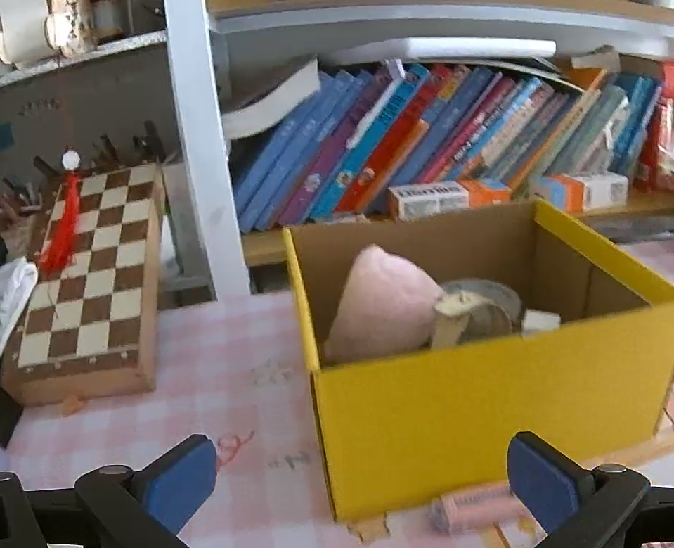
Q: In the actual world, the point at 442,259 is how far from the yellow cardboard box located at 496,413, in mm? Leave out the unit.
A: 210
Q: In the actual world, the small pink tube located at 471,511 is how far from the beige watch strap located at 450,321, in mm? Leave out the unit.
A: 127
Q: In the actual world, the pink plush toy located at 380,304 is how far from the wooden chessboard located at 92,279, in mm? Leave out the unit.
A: 282
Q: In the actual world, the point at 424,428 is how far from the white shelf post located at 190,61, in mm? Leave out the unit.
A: 409
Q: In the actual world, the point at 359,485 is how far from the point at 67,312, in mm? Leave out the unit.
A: 319
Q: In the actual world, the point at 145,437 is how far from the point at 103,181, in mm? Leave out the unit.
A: 316
